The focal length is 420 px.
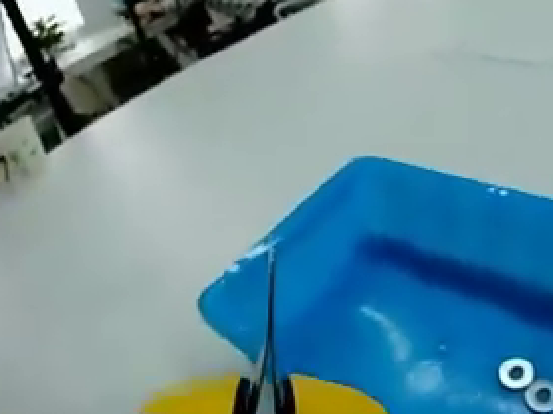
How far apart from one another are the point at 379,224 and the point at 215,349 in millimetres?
114

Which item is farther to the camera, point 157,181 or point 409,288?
point 157,181

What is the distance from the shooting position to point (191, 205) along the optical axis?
34.3cm

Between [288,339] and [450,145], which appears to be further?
[450,145]

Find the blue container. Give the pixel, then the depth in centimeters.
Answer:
[454,302], 19.0 centimeters

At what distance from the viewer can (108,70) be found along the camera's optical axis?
2.503 m

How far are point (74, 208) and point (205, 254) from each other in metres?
0.208

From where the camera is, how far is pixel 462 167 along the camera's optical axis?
27.3 cm

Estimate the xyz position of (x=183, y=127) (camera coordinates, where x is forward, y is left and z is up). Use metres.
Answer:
(0.492, 0.113, 0.095)

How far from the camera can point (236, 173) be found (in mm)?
362

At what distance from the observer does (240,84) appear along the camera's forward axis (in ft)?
1.837

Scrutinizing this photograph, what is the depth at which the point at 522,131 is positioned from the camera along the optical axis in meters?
0.282

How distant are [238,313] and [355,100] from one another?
0.296 m

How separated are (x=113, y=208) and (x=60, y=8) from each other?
4122 millimetres

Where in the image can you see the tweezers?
[270, 310]

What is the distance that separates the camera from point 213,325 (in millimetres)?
165

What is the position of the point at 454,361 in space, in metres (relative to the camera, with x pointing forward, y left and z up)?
(0.165, -0.079, -0.069)

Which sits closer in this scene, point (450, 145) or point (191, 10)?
point (450, 145)

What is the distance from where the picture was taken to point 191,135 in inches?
18.33
